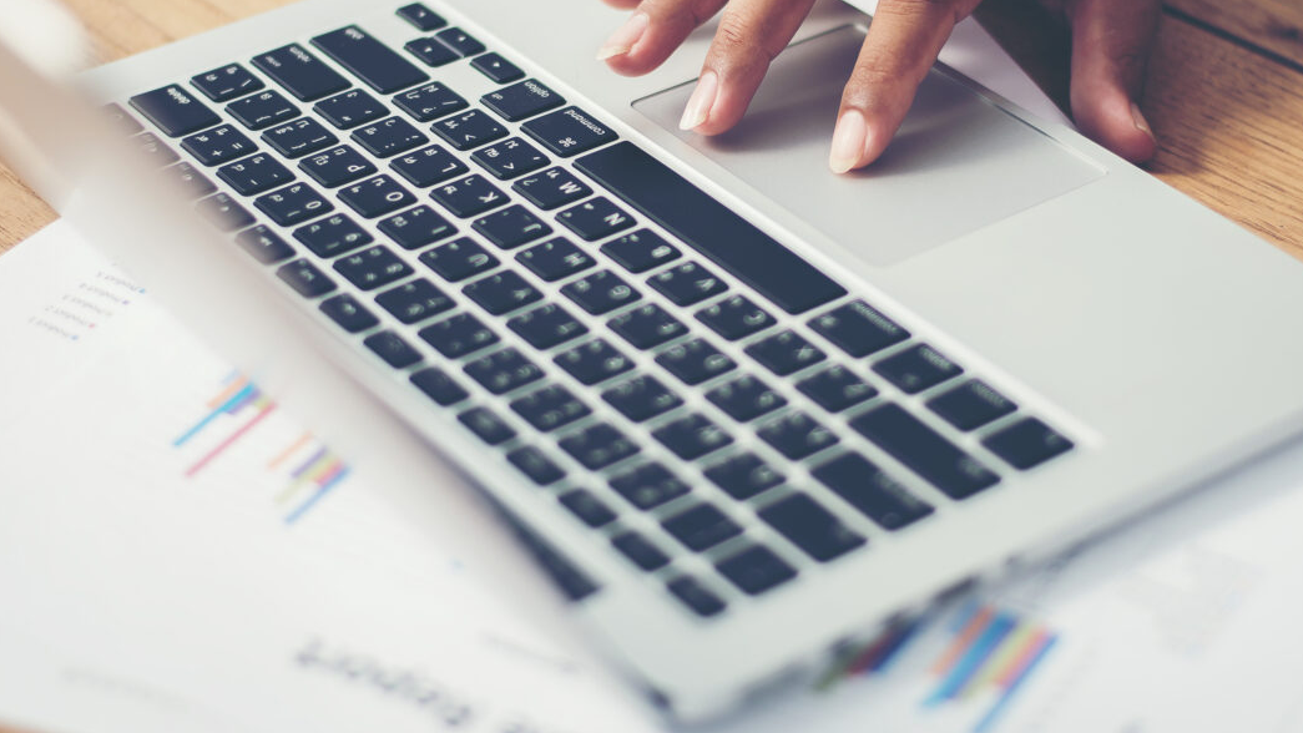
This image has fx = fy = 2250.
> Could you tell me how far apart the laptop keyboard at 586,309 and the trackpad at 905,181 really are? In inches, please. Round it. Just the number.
4
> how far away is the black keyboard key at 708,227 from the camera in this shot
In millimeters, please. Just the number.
592
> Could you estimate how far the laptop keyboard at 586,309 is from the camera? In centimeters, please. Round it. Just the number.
56
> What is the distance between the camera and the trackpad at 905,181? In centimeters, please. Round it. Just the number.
62
